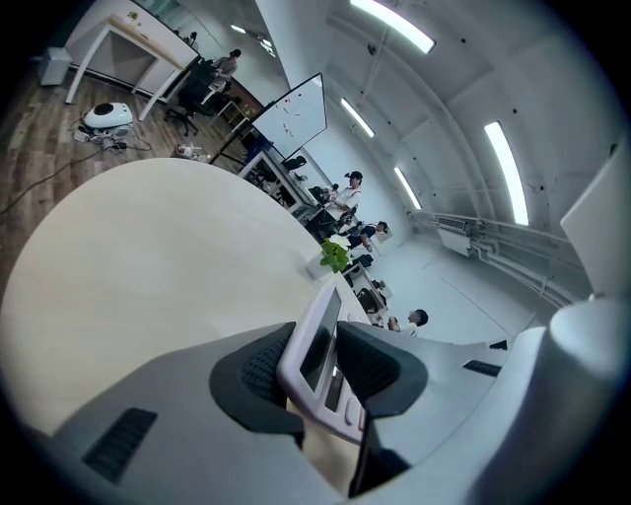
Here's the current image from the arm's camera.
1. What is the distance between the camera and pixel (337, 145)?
4.367m
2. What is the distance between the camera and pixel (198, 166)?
0.285m
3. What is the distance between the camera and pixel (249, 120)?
1.178m
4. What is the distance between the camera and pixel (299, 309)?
0.303m
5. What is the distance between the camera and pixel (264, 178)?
2.801m
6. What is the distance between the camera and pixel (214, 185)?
0.305m
